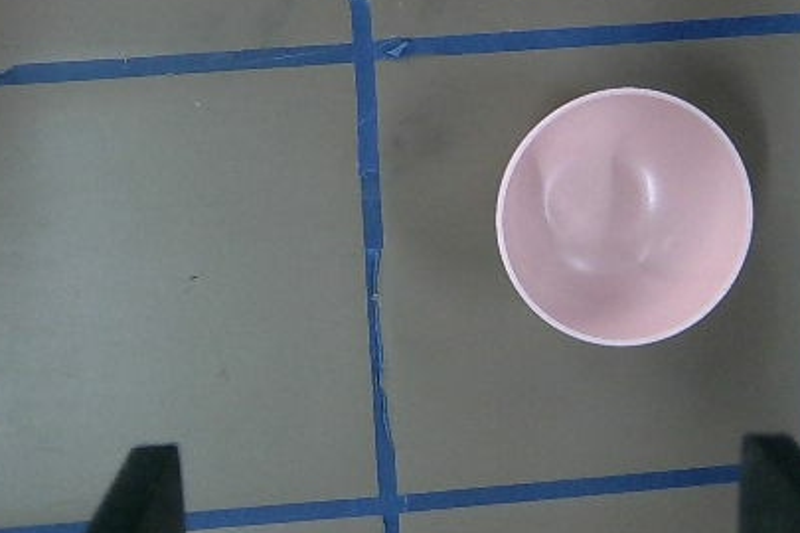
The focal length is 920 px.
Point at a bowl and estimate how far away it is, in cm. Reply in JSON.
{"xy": [627, 192], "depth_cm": 46.8}
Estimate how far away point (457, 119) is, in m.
0.465
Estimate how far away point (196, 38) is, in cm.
45.3
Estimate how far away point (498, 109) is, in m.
0.466
